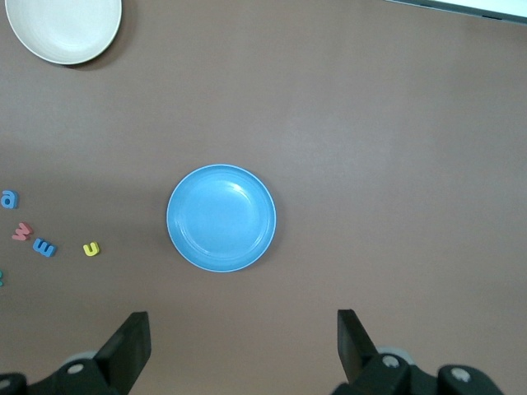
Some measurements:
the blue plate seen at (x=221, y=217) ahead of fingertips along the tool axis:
43.1 cm.
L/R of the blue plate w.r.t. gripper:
Left.
